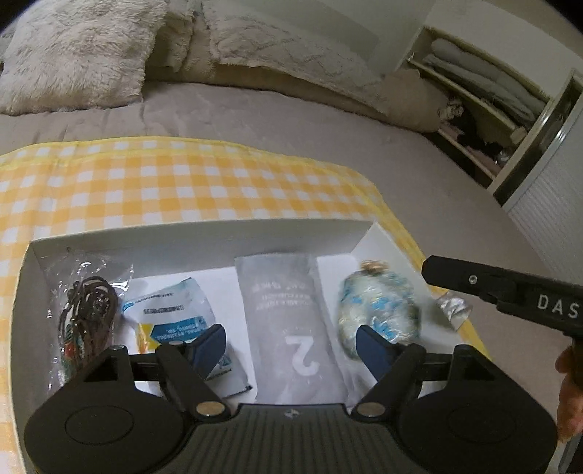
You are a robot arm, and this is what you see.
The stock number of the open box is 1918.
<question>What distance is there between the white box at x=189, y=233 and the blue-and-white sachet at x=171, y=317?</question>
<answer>I get 6.1 centimetres.</answer>
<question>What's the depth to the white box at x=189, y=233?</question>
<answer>Estimated at 18.7 centimetres.</answer>
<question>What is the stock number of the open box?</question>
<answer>The stock number of the open box is 1918.</answer>
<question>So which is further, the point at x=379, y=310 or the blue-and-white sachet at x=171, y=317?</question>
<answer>The point at x=379, y=310.</answer>
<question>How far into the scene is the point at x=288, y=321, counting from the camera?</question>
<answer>That's 19.2 centimetres.</answer>
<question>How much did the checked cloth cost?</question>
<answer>Can't tell from the photo.</answer>
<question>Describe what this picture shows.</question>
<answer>An open white box holding several small packets and bags sits on a yellow and white checked cloth over a greyish blanket, with black gripper parts in the foreground and shelves in the background.</answer>
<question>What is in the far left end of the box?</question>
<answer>It is a clear plastic bag with a dark coiled cord-like item inside.</answer>
